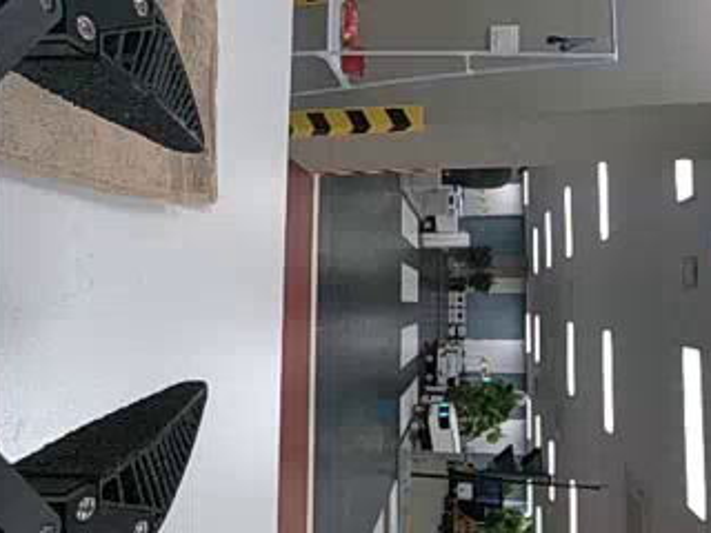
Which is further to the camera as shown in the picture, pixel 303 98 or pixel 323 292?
pixel 323 292

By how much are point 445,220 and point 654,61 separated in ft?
24.87

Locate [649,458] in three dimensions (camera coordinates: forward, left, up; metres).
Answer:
(4.525, -2.908, -1.902)

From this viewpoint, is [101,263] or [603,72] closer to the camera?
[101,263]

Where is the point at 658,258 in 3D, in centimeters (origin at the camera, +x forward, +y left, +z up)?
(427.4, -283.2, 7.3)

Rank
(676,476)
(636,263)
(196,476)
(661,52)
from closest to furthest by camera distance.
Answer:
(196,476) < (661,52) < (676,476) < (636,263)

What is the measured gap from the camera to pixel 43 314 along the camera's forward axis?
27.5 centimetres

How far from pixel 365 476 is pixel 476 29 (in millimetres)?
4039

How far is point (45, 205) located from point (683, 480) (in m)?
4.86

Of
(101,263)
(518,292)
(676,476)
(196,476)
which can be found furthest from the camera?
(518,292)

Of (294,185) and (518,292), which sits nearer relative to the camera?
(294,185)

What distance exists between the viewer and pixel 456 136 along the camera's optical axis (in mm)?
2333

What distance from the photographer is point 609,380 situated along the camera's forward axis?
5897 millimetres

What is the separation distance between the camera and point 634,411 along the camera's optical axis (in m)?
4.97

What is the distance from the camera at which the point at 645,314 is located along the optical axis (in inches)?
182.96

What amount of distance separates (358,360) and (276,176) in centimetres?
397.6

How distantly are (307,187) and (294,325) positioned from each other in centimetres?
87.6

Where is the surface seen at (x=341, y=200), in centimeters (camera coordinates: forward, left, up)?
(388.2, 10.8, 52.5)

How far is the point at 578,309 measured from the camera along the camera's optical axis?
7.74m

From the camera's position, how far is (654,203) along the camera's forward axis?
4395 millimetres

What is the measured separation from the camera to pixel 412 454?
22.472 feet

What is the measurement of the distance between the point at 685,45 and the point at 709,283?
6.968ft

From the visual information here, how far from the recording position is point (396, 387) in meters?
6.53
